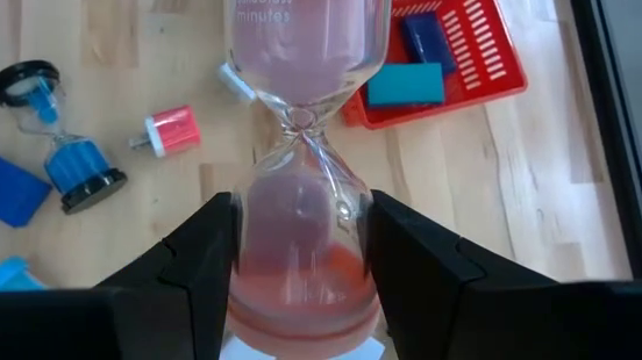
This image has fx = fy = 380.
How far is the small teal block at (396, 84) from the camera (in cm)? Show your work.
Physical size ≈ 6.2 cm
Edges: (367, 85), (443, 83)
Size in the image = √((443 - 367)² + (85 - 83)²) = 76 px
Distance from the camera = focal length × physical size / size in the image = 380 × 6.2 / 76 = 31.0 cm
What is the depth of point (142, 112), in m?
0.299
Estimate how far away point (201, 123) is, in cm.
30.6
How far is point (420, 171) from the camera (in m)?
0.338
